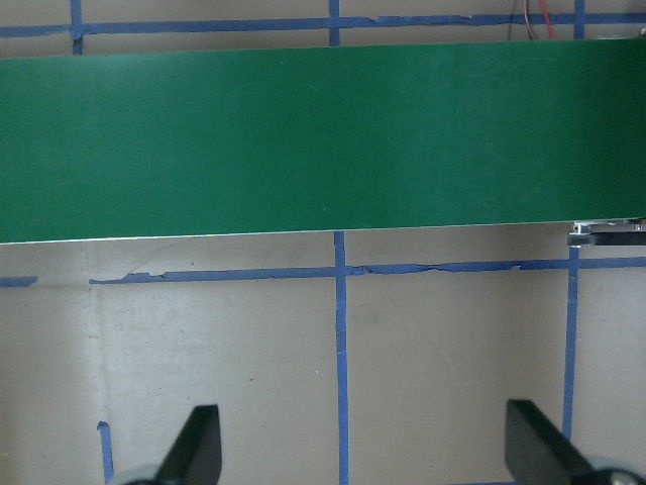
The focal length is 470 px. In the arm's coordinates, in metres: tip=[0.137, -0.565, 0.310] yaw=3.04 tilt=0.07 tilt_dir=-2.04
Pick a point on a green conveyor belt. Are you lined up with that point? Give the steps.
Green conveyor belt: at (227, 141)
Where the gripper would land: (330, 285)
Error right in the picture ≈ -0.085 m
Error up in the picture ≈ 0.132 m
Picture right, in the arm's axes = (cos(yaw), sin(yaw)) = (cos(3.04), sin(3.04)) = (-0.995, 0.101)
Picture up, in the arm's axes = (-sin(yaw), cos(yaw)) = (-0.101, -0.995)
Move = error right × picture right + error up × picture up = -0.085 × (-0.995, 0.101) + 0.132 × (-0.101, -0.995) = (0.071, -0.140) m
Target = tip + move = (0.137, -0.565) + (0.071, -0.140) = (0.208, -0.705) m
Distance to move = √(0.071² + (-0.140)²) = 0.157 m
Lined up (within 0.02 m)? 0.157 ≥ 0.02, so no
